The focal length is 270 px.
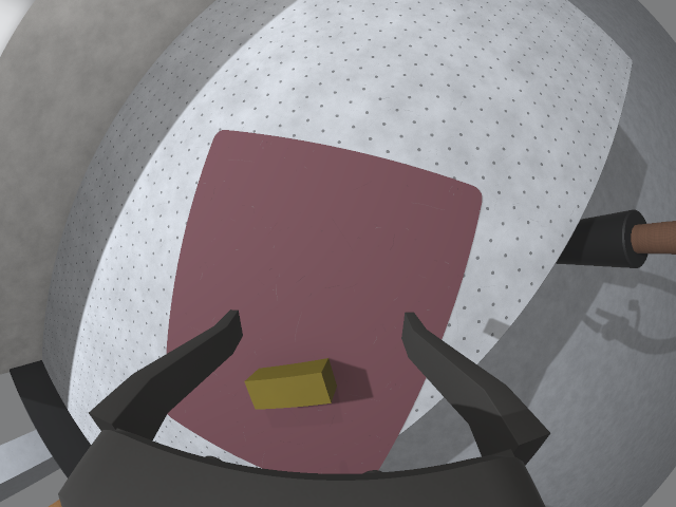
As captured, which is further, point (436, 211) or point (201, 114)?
point (201, 114)

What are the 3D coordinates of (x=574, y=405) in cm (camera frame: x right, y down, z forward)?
(117.6, 75.5, 80.7)

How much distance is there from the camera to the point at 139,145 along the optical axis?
1.204 feet

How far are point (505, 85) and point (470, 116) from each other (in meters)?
0.092

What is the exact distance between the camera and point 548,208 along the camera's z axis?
269 millimetres

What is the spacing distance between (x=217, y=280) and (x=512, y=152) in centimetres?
42.6

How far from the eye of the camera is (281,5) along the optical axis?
32.7cm

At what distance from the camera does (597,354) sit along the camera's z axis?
79.5cm

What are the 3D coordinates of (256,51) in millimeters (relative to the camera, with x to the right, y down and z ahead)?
(-132, -326, 332)

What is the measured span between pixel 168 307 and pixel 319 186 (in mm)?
293

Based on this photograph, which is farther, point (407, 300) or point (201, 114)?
point (201, 114)

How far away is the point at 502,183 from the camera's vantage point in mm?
279

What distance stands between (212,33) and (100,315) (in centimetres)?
60.0

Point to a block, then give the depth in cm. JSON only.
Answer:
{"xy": [292, 385], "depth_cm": 27.4}

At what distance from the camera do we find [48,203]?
33.9 centimetres

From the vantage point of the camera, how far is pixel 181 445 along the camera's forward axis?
357 millimetres

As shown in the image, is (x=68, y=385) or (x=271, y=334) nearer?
(x=271, y=334)

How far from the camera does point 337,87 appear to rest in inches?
12.25
